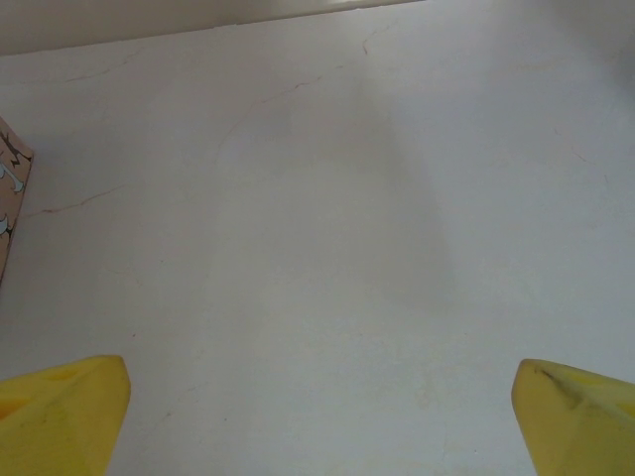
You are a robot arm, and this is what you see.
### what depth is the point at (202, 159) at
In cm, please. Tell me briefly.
Looking through the camera, the point at (202, 159) is about 25.7 centimetres away.

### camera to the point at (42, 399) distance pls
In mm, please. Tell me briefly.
From where the picture was taken, the point at (42, 399) is about 70 millimetres away.

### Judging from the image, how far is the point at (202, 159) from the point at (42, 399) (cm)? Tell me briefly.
Measured in 3D, the distance from the point at (202, 159) to the point at (42, 399) is 20.5 centimetres.

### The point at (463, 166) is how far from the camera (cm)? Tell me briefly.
The distance from the camera to the point at (463, 166) is 22.0 centimetres.

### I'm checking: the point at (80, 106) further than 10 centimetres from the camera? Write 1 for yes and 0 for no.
1

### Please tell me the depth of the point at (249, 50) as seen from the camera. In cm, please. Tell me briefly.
The point at (249, 50) appears at a camera distance of 34.3 centimetres.

